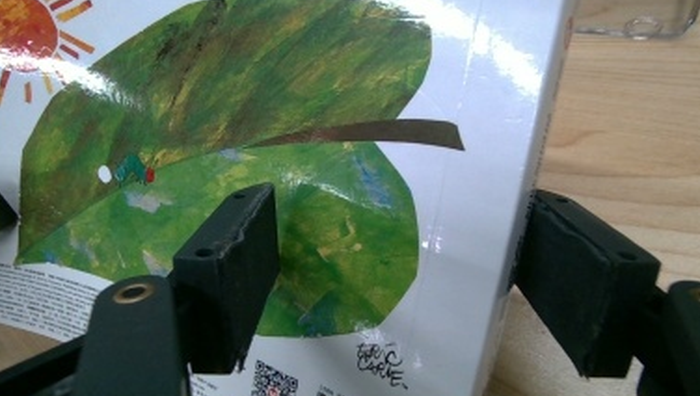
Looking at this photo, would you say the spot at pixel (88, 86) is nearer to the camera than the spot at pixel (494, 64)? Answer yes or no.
no

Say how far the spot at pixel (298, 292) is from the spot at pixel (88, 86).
~84 mm

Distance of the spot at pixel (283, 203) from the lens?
~94 mm

